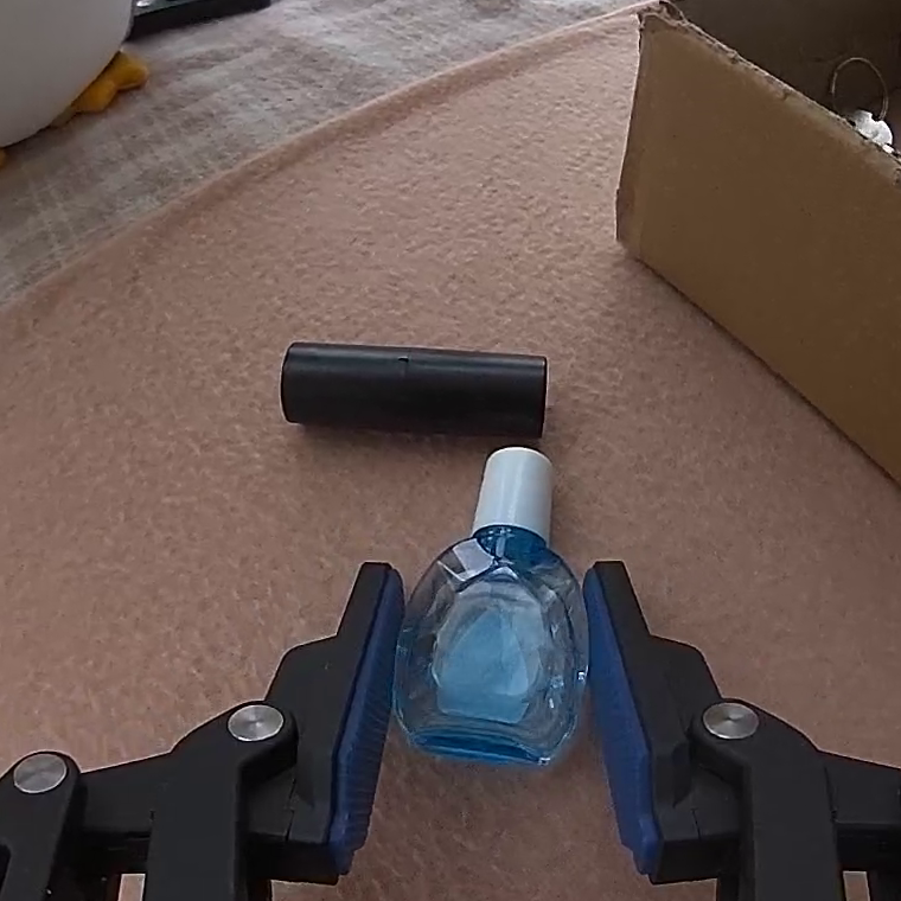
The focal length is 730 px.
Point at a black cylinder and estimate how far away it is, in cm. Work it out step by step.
Position in the image: (332, 385)
Edge pixels: (281, 382), (545, 398)
Size in the image = √((545 − 281)² + (398 − 382)²) = 264 px
Actual size ≈ 5.0 cm
Distance = focal length × actual size / size in the image = 730 × 5.0 / 264 = 13.8 cm
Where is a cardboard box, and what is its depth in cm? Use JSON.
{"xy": [873, 279], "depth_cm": 11.2}
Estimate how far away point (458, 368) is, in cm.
13.7
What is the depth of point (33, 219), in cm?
19.1
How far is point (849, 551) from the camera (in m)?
0.129
